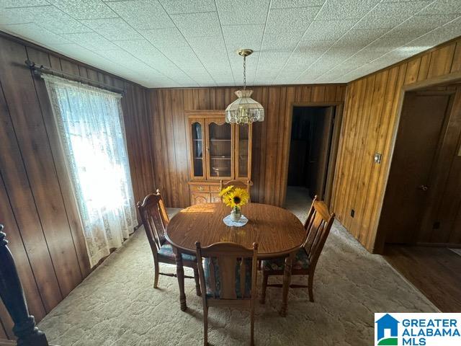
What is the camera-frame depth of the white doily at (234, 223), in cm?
184.3
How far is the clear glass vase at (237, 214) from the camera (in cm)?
184.1
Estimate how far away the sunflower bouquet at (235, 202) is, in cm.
179.5
